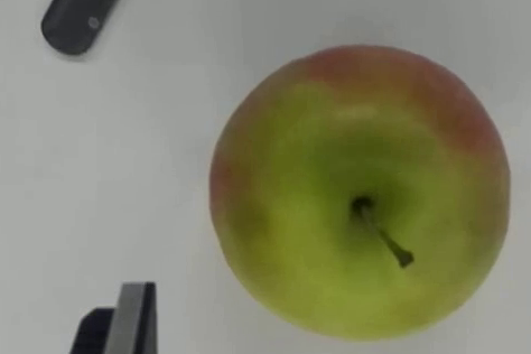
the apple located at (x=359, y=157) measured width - 64 millimetres
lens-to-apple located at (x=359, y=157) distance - 156 millimetres
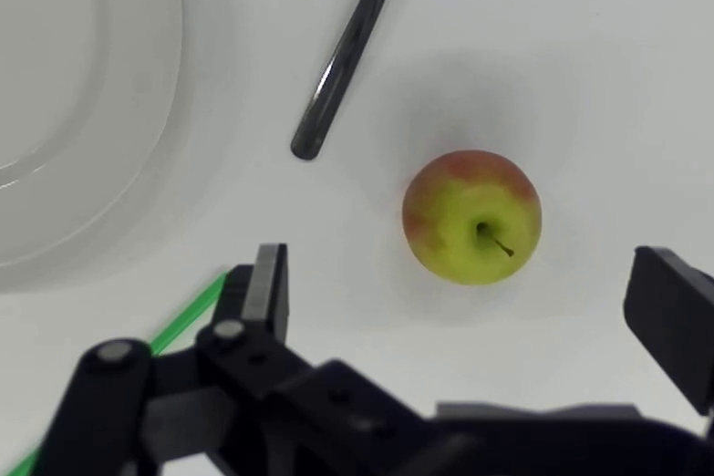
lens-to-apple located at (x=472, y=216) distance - 290 millimetres
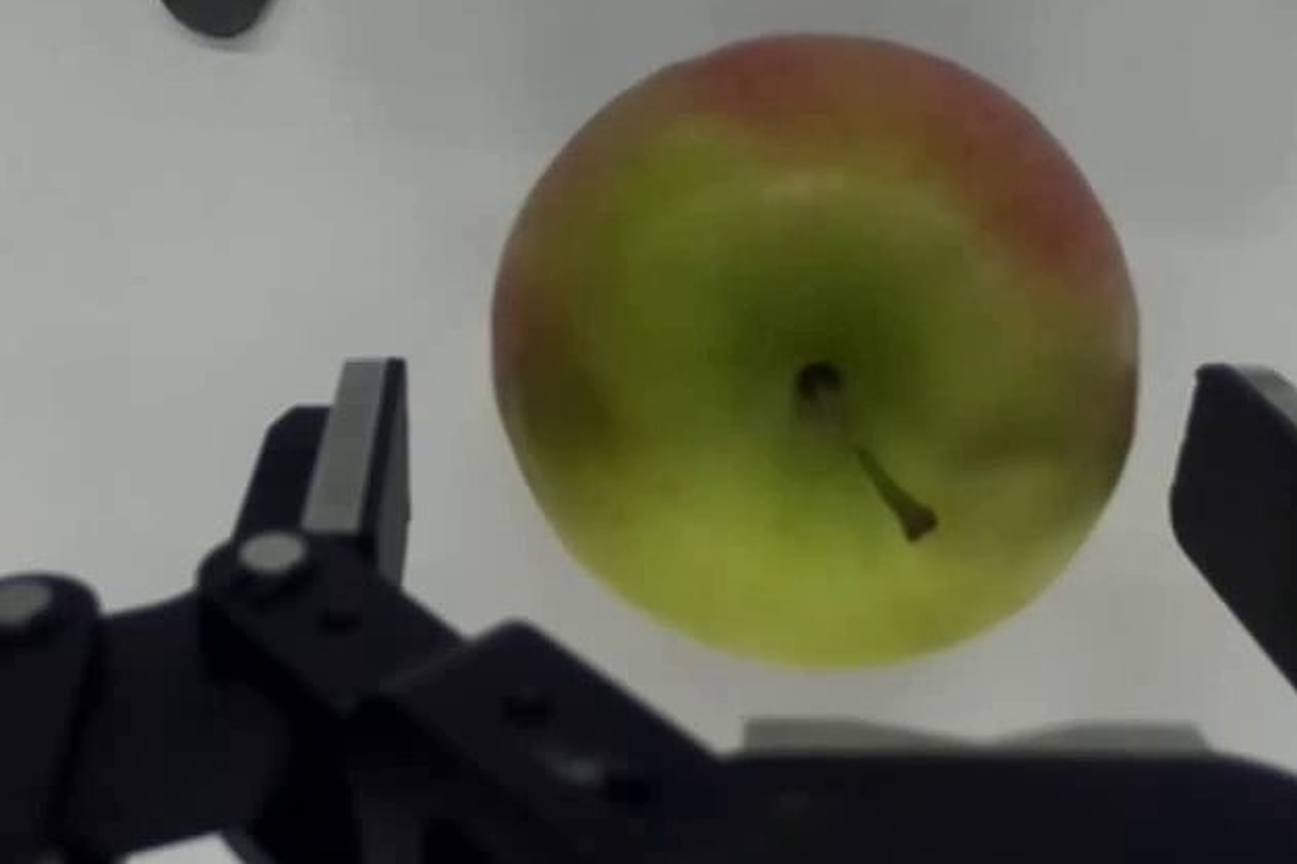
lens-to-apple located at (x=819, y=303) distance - 133 millimetres
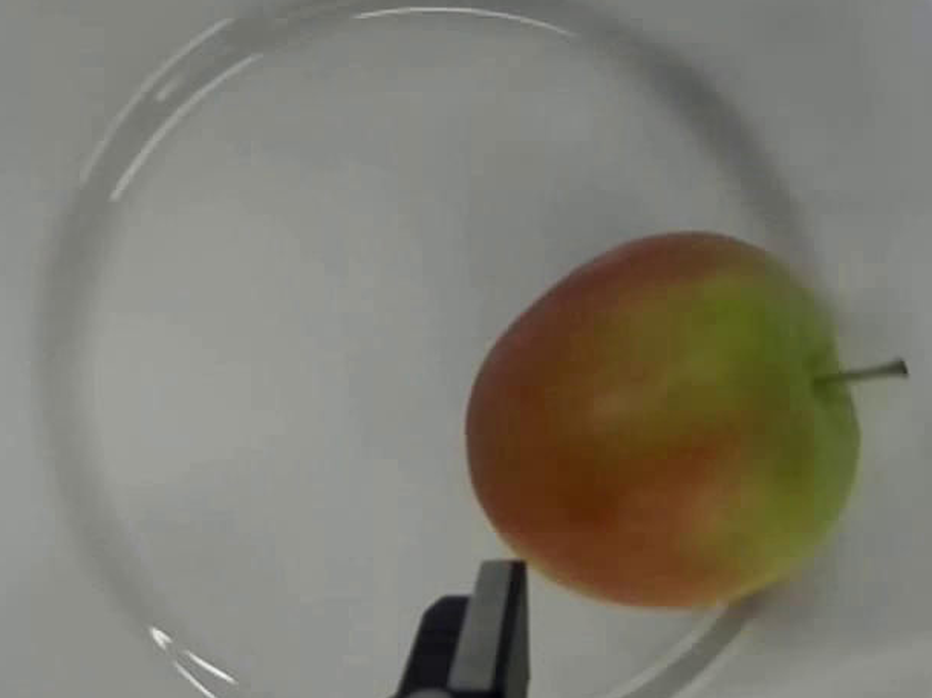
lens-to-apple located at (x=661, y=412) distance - 180 millimetres
